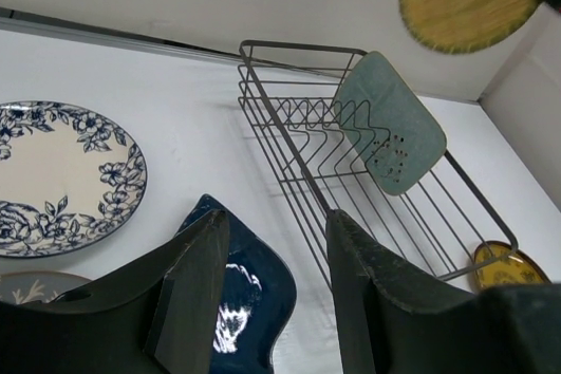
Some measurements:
How far forward along the gripper's axis does the dark blue plate near <257, 306> sit relative to the gripper's fingertips, in mm?
Answer: 76 millimeters.
Relative to the hand, does the dark blue plate near <257, 306> fall on the left or right?
Answer: Left.
If you want to line up with the blue-floral white round plate near <48, 174>, is it a left or a right move?
Answer: Left.
tcp to the blue-floral white round plate near <48, 174> along the approach axis, how far
I need it in mm.
Answer: 205 millimeters.
